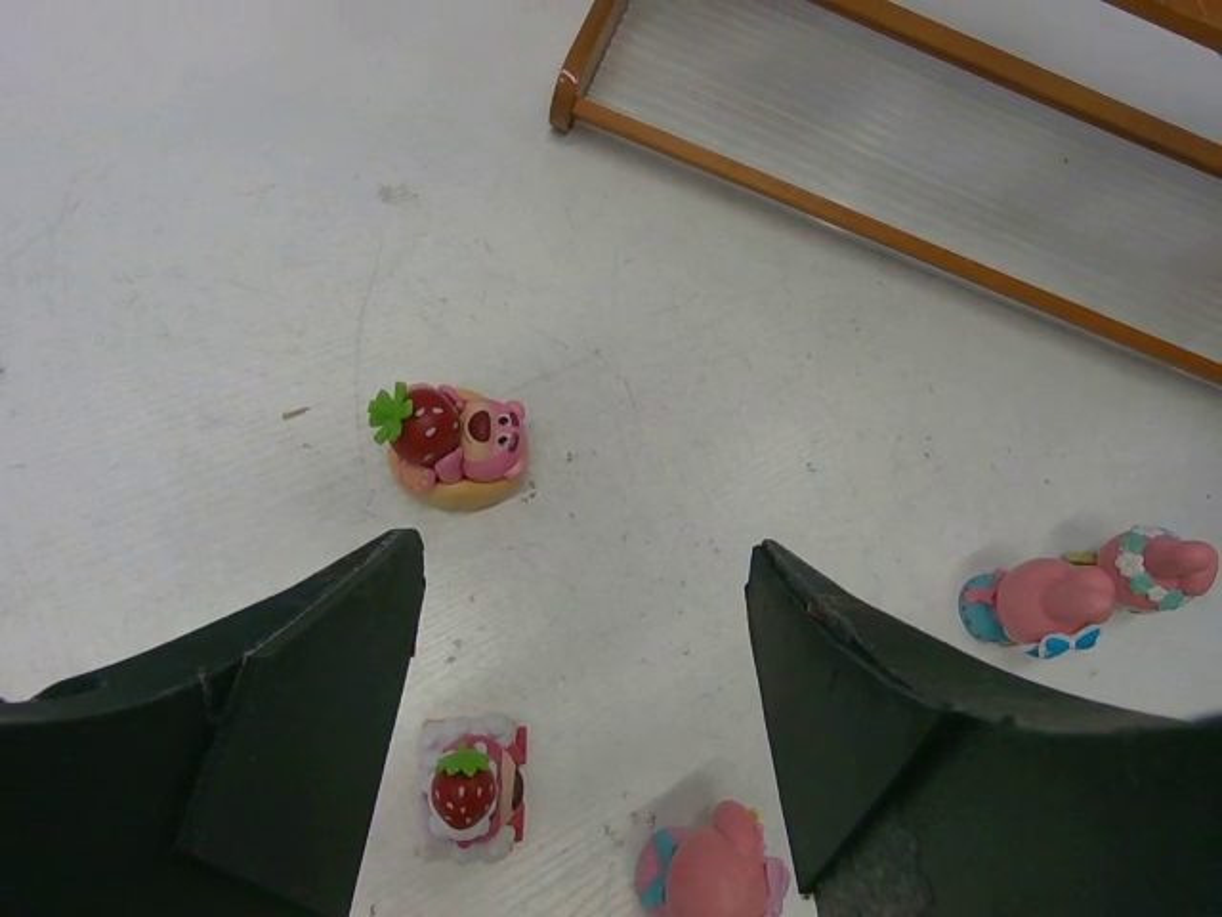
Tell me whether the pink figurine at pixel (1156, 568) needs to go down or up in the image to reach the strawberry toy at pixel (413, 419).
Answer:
Up.
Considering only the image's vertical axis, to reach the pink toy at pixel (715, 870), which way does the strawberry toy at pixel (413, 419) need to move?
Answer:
Down.
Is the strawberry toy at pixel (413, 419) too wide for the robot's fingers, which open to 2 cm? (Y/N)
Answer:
Y.
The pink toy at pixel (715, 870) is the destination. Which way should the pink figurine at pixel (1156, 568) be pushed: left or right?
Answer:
Left.
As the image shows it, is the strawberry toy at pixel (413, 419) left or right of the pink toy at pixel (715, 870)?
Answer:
Left.
